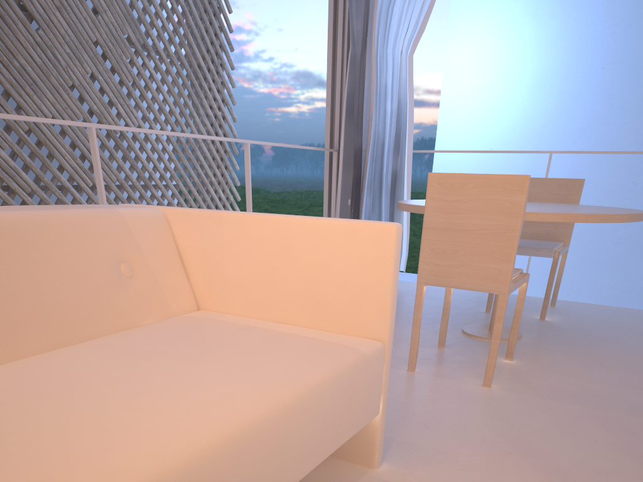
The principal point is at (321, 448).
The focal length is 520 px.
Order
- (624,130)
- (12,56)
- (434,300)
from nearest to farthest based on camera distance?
(434,300) < (12,56) < (624,130)

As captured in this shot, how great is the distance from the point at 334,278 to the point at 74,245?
1.10 feet

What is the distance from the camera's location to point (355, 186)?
6.53 feet

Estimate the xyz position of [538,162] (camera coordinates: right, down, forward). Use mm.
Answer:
(2898, -3827, 6901)

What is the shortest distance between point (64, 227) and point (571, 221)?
0.98 metres

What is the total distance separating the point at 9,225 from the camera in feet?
1.95

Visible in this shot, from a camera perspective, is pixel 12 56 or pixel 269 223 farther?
pixel 12 56

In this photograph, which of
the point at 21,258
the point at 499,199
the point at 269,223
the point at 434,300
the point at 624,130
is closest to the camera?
the point at 21,258

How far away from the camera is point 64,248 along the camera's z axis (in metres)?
0.65

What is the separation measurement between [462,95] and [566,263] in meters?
2.69

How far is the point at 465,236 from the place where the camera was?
1.02 metres

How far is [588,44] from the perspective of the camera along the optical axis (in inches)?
244

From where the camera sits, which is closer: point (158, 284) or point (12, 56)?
point (158, 284)

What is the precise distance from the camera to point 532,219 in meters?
1.10

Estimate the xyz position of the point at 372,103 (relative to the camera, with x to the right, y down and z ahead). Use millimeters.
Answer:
(185, -1265, 1891)

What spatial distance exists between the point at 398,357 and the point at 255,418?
2.87ft

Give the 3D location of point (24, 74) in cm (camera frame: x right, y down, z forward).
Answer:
(-143, -181, 250)

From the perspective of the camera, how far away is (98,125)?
3.76ft

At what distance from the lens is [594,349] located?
140cm

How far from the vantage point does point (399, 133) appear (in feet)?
6.17

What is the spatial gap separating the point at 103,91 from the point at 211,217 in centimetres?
302

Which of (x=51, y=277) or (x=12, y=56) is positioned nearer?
(x=51, y=277)

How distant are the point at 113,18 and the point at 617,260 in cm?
650
